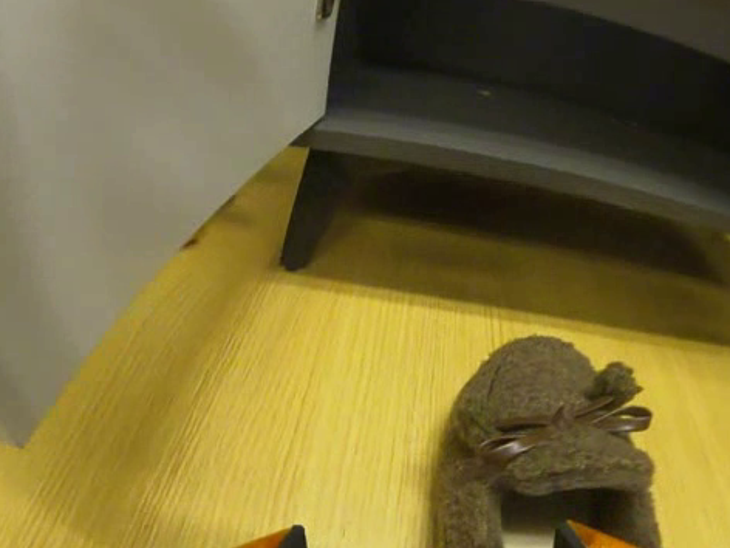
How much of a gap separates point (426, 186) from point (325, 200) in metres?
0.176

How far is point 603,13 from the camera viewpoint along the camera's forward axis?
39.2 cm

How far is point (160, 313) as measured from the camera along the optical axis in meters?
0.302

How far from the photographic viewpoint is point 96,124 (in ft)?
0.341

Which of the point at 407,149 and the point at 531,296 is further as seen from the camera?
the point at 531,296

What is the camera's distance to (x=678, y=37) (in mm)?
383

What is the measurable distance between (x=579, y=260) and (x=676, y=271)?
108mm

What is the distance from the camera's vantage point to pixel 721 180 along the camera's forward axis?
1.019ft

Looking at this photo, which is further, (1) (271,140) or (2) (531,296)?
(2) (531,296)

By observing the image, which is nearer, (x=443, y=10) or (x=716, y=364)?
(x=716, y=364)

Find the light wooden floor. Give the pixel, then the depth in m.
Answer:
(173, 412), 0.238 m

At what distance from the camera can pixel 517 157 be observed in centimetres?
27.8

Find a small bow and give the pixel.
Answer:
(568, 428)

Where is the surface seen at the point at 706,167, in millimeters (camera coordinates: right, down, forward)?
(277, -111, 333)

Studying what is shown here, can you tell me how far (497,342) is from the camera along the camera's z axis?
302mm

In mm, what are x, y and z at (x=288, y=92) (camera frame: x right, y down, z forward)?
(-39, -100, 223)

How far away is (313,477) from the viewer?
212 mm

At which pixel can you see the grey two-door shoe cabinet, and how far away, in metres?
(576, 155), 0.296 metres

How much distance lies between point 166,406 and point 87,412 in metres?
0.048

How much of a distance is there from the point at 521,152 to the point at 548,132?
0.064 m
